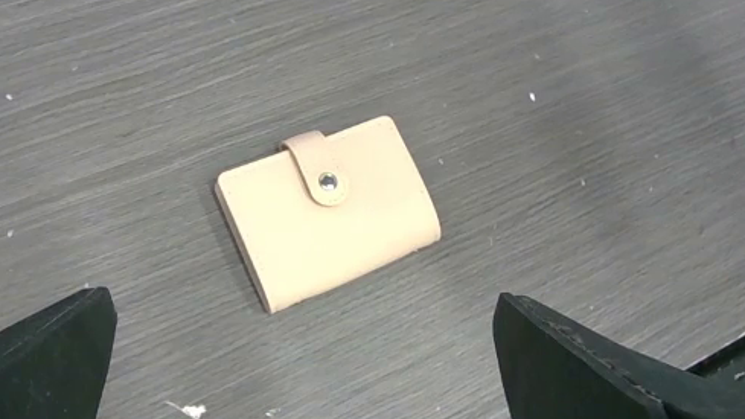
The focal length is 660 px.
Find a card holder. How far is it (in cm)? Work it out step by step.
Pixel: (329, 209)
Opposite edges: (240, 246), (414, 166)
Apparent size = √((414 - 240)² + (246 - 166)²) = 192 px
Real size ≈ 10.5 cm
Distance from the camera = focal length · real size / apparent size = 660 · 10.5 / 192 = 36.1 cm
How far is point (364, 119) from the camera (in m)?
0.384
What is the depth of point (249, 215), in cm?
33.4
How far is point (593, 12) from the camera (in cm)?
44.0
